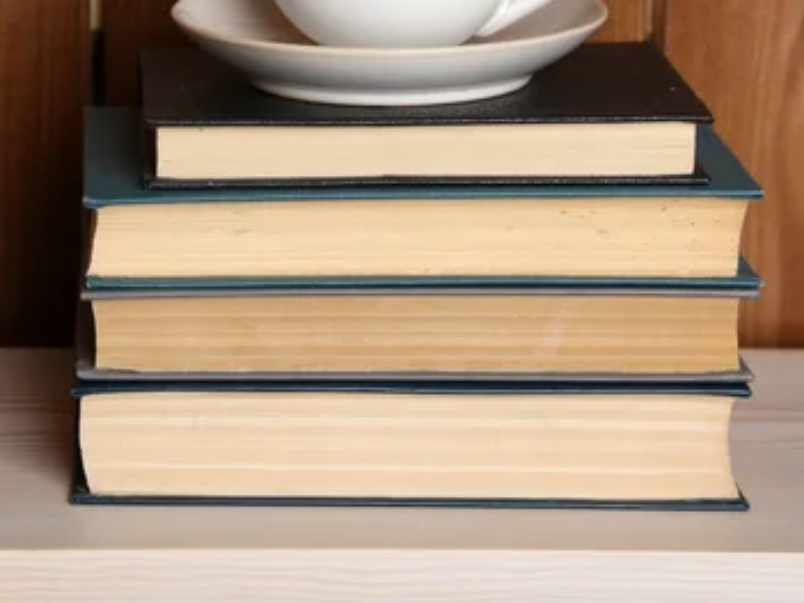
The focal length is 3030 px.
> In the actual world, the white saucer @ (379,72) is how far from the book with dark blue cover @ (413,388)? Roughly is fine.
Best guess: 99 mm.
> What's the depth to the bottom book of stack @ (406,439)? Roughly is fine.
The depth is 946 mm.
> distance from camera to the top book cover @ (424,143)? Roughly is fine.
Maybe 923 mm.
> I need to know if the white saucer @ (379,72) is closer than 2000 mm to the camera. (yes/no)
yes
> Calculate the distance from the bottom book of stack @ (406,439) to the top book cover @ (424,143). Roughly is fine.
95 mm
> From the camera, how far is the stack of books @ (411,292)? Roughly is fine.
The stack of books @ (411,292) sits about 927 mm away.
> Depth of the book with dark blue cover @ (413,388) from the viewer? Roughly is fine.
Approximately 939 mm.
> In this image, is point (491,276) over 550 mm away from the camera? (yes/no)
yes
